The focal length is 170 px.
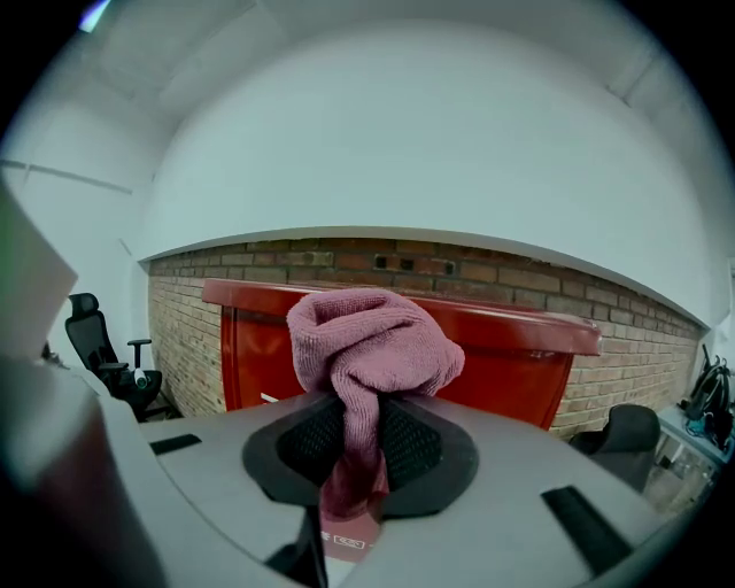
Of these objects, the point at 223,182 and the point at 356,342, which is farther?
the point at 223,182

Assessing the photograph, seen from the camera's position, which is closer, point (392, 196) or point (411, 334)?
point (411, 334)

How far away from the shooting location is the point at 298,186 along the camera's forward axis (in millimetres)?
408

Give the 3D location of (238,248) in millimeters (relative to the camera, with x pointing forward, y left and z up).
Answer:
(643, 548, 224)

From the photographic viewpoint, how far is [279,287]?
11.9cm

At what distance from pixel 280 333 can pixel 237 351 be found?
63mm

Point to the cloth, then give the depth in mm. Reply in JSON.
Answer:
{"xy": [368, 350], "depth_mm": 85}

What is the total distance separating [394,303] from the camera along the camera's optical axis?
0.093 metres

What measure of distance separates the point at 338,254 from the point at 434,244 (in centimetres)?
29.2

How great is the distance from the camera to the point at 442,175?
32.6 cm

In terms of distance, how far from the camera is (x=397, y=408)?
2.94 inches

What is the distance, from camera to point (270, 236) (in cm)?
48.6

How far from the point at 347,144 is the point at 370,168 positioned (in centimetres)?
11.5

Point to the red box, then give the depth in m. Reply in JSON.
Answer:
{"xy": [505, 356], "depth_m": 0.095}

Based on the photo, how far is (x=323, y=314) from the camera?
0.292 ft

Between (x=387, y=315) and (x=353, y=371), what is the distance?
3.3cm

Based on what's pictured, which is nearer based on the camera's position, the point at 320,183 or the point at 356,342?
the point at 356,342

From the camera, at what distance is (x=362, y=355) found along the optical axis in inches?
3.28

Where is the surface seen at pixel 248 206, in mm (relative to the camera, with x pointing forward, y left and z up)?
(450, 365, 297)
